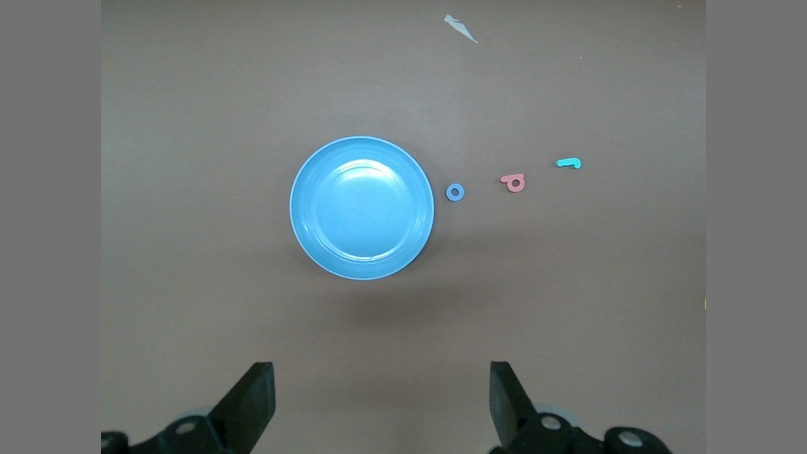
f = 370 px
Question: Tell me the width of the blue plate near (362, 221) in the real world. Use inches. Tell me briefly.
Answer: Close to 7.9 inches.

